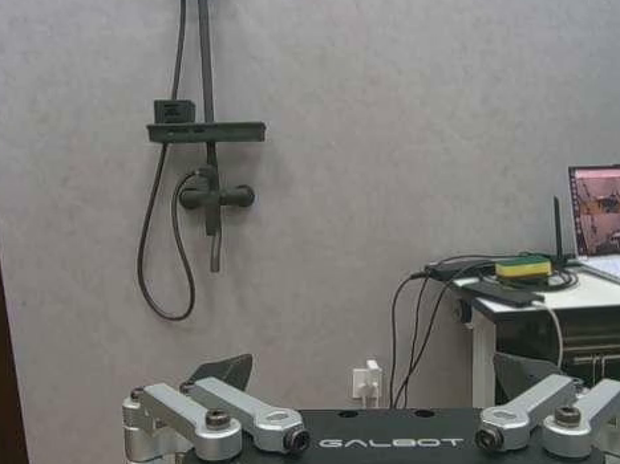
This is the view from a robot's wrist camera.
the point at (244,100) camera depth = 112.6 cm.
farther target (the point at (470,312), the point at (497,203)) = The point at (497,203).
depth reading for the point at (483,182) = 116.5 cm.
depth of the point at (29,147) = 111.8 cm.
